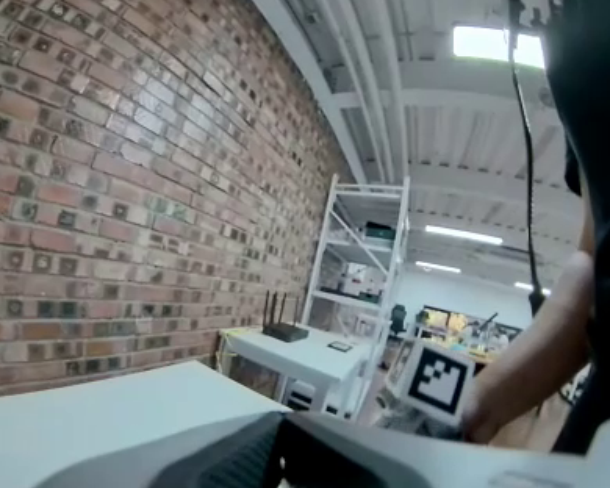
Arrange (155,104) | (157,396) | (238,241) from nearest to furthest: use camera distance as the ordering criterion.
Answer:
(157,396) < (155,104) < (238,241)

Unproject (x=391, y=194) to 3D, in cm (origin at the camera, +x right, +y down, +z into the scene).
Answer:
(66.5, -38.8, 183.4)

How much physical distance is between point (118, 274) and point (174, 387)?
40.1 cm

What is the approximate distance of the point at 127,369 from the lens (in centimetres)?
58.0

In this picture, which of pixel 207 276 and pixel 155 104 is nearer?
pixel 155 104

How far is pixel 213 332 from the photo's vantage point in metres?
0.96

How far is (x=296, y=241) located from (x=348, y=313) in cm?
137.8

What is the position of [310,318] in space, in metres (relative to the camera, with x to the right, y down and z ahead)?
(0.058, 0.647, 2.002)

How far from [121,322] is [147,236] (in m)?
0.30

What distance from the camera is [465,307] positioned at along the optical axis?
4080 millimetres

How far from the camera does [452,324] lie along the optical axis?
13.313ft

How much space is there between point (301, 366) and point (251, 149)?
1010 mm

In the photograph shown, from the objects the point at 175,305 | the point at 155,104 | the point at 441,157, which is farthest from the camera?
the point at 441,157

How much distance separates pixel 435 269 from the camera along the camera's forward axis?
441.1cm

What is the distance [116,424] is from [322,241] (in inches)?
68.95

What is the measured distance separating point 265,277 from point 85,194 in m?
0.97

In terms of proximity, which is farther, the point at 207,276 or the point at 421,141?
the point at 421,141

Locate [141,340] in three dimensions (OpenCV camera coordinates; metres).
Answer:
(-0.560, 0.314, 0.642)

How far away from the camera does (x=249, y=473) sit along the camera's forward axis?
0.193 ft

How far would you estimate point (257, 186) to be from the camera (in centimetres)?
118.9

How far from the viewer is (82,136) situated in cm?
46.5

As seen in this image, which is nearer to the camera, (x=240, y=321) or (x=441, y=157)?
(x=240, y=321)

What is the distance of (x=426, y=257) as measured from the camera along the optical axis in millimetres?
4430
